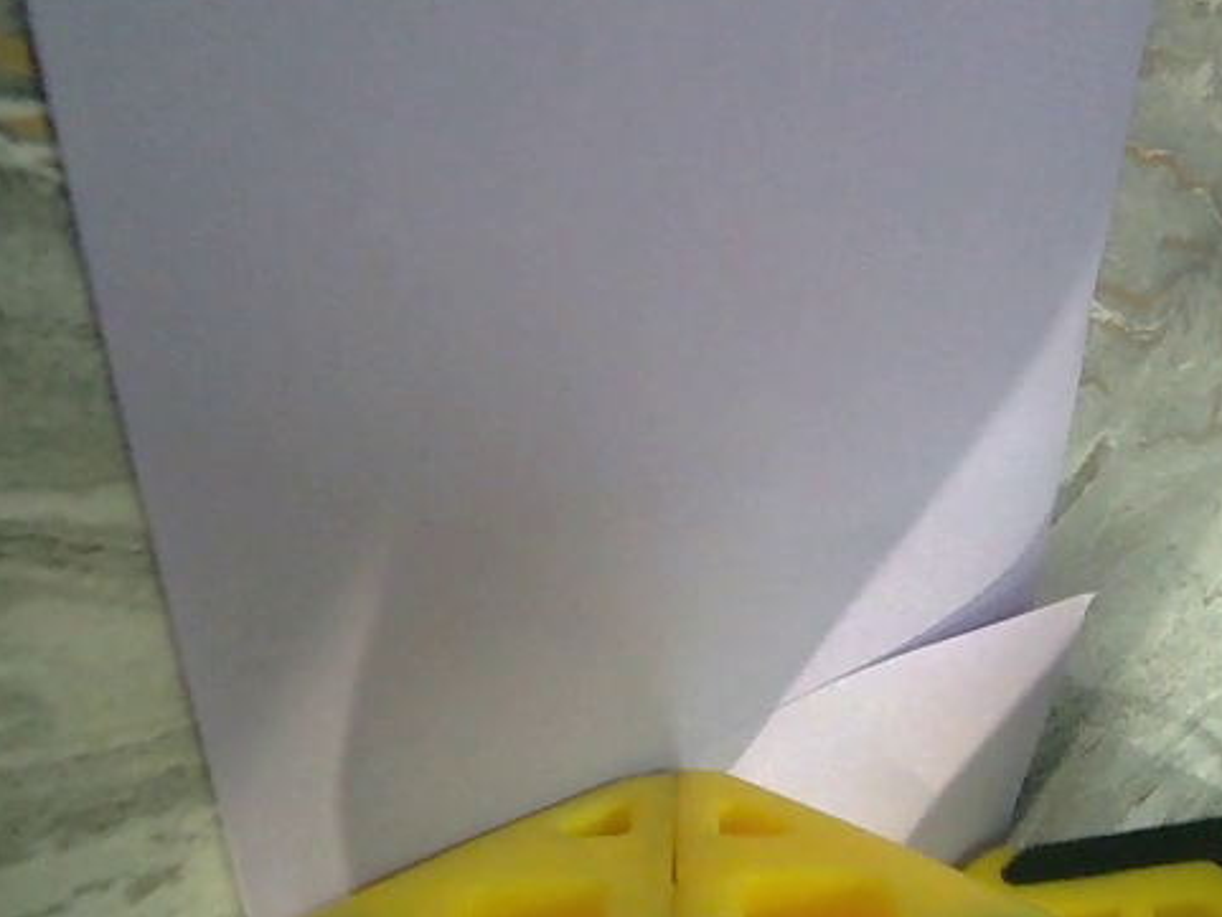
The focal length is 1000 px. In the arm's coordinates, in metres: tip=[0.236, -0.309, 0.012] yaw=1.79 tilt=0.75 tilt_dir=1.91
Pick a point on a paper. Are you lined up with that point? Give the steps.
Paper: pixel (583, 224)
Where the gripper would land if lowered vertically: (658, 824)
Offset right in the picture ≈ -0.008 m
Offset up in the picture ≈ 0.056 m
Picture right, in the arm's axes = (cos(yaw), sin(yaw)) = (cos(1.79), sin(1.79)) = (-0.217, 0.976)
Picture up, in the arm's axes = (-sin(yaw), cos(yaw)) = (-0.976, -0.217)
Move = offset right * picture right + offset up * picture up = -0.008 * (-0.217, 0.976) + 0.056 * (-0.976, -0.217) = (-0.053, -0.020) m
Target = tip + move = (0.236, -0.309) + (-0.053, -0.020) = (0.183, -0.329) m
Length of the move = sqrt((-0.053)^2 + (-0.020)^2) = 0.057 m
Lined up (within 0.02 m)? 0.057 >= 0.02, so no
